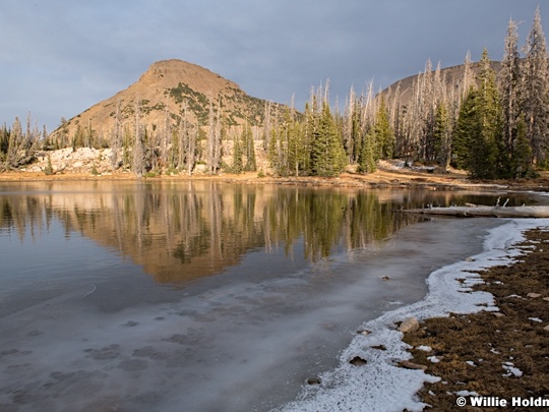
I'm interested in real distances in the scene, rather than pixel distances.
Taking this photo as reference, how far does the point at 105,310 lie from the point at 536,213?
27.9 m

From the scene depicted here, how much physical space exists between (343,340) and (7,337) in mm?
7521

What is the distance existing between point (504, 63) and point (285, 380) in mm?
69595

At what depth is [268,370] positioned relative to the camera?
7503 mm

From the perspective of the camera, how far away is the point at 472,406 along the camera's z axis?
589cm

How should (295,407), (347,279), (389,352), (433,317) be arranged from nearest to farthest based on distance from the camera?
(295,407) < (389,352) < (433,317) < (347,279)

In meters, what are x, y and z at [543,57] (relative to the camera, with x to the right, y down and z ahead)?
(39.13, -21.59, 59.40)

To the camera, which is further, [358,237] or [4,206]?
[4,206]

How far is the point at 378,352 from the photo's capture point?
8.04 metres

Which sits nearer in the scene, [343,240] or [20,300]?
[20,300]

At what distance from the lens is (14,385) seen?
699 cm

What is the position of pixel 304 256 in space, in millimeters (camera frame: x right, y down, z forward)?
(1296, 2204, 17561)

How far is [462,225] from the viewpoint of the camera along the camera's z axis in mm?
25747

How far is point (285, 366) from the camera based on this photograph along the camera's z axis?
7.65 metres

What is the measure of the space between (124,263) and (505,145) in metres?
60.4

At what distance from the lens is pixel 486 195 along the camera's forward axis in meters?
46.4

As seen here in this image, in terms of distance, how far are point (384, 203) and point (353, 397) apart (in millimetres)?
34106

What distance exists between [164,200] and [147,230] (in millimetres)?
18236

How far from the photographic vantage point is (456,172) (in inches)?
2877

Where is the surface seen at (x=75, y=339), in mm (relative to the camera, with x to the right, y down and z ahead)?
(-4441, 2977, 9009)

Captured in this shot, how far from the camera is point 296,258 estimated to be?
1715cm

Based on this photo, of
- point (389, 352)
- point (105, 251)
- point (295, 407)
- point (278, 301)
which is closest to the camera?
point (295, 407)

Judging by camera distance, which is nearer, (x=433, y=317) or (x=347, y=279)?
(x=433, y=317)
